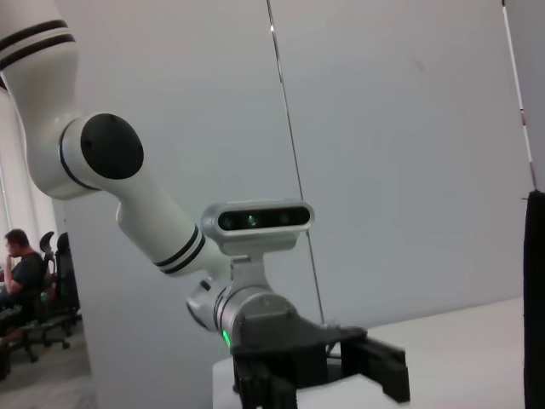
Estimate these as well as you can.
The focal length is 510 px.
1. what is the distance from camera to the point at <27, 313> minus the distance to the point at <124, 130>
Approx. 344.3 centimeters
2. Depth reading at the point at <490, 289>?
Approx. 88.2 centimeters
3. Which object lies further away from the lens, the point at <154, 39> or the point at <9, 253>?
The point at <9, 253>
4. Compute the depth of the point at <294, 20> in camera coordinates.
Approx. 86.3 centimeters
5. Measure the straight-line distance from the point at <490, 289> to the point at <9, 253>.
Approx. 390.5 centimeters
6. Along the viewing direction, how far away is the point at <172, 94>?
Approx. 84.2 centimeters
